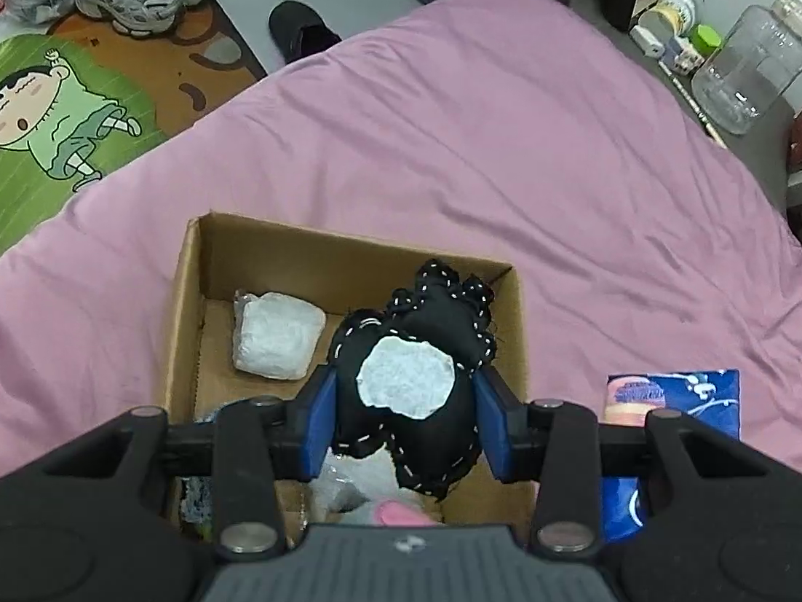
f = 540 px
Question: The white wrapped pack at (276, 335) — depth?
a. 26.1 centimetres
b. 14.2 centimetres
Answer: a.

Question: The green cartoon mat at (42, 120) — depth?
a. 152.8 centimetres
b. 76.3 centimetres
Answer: b.

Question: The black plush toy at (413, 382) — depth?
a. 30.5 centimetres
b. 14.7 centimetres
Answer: b.

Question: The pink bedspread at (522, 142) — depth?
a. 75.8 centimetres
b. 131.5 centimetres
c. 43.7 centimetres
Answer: c.

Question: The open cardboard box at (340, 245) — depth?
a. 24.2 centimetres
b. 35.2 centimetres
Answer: a.

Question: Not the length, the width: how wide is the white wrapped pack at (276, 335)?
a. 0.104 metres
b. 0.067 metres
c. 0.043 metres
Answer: c.

